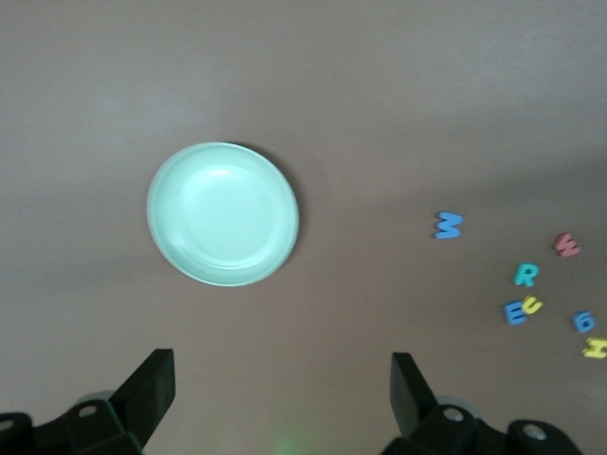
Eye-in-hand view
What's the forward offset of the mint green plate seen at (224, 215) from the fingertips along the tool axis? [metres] 0.356 m
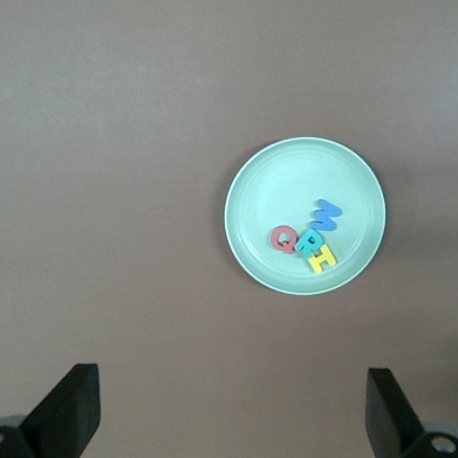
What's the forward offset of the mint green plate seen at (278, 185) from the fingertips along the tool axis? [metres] 0.420 m
